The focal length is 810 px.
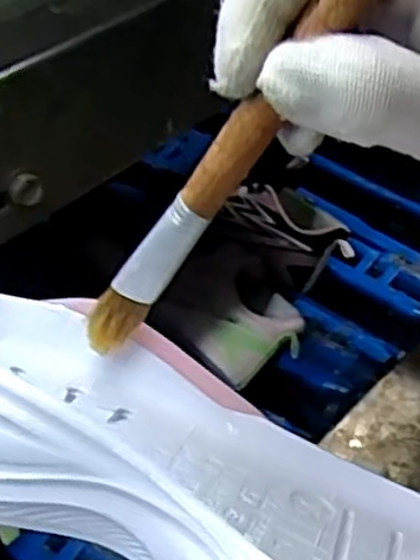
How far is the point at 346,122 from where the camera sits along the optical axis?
0.618 feet

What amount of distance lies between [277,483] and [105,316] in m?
0.076

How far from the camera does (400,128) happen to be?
188 mm

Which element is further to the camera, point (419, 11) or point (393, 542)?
point (393, 542)

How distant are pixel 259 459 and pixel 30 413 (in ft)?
0.279

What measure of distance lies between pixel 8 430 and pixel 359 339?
627 mm

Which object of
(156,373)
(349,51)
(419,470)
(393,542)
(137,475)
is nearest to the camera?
(349,51)

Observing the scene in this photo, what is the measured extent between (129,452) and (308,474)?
77mm

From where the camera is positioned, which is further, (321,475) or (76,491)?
(321,475)

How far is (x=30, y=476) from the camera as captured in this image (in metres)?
0.212

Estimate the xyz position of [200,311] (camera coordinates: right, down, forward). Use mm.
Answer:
(-7, 30, 753)

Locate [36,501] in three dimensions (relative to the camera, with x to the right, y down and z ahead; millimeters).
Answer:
(-44, 57, 214)

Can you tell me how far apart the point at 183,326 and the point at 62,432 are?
539 mm

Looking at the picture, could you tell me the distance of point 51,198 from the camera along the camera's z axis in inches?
15.86

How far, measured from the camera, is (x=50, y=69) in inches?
14.57

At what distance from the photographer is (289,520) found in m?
0.239

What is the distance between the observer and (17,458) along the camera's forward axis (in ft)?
0.693

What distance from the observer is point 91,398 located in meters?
0.264

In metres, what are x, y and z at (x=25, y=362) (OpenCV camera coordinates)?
(-0.060, 0.028, 0.276)

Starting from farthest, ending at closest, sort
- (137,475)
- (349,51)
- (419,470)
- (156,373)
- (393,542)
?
(419,470) > (156,373) > (393,542) > (137,475) > (349,51)

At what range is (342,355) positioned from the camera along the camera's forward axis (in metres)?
0.780
